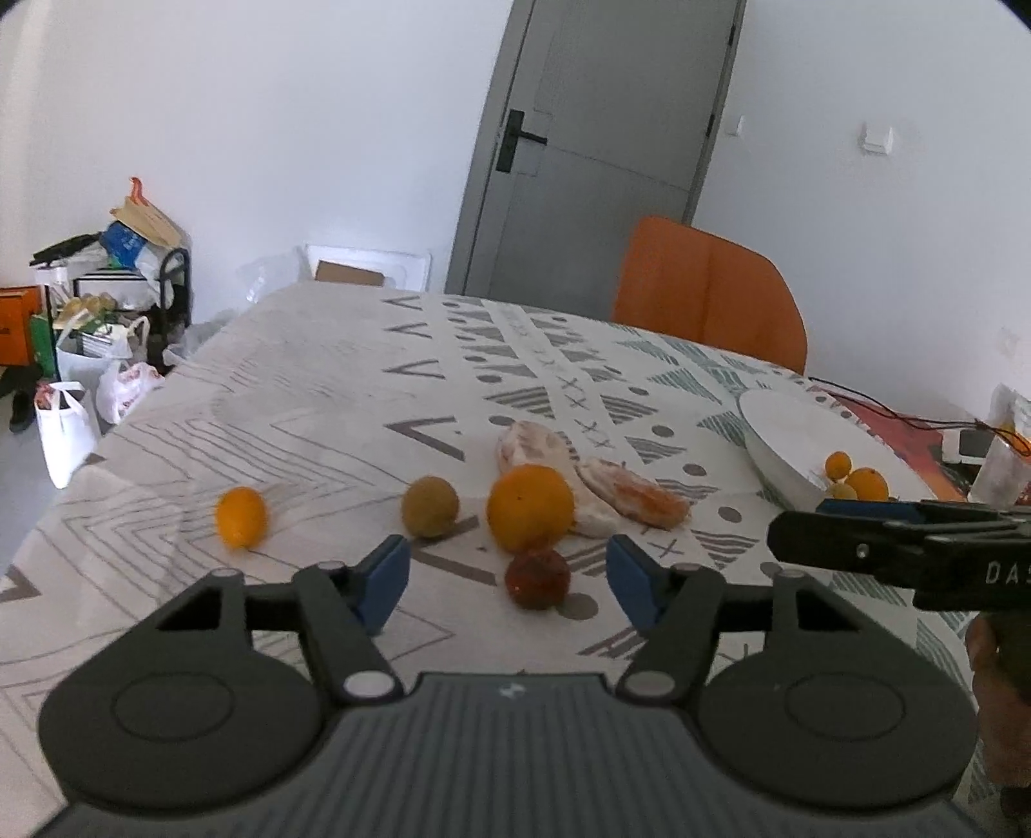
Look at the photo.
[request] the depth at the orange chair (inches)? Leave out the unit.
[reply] 34.4
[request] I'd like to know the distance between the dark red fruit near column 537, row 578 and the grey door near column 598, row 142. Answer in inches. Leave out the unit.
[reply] 68.9
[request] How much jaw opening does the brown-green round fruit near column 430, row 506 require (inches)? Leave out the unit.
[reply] 1.0
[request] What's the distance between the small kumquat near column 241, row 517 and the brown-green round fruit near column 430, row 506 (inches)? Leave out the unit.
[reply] 3.1
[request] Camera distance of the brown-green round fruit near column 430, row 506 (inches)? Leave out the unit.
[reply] 7.8
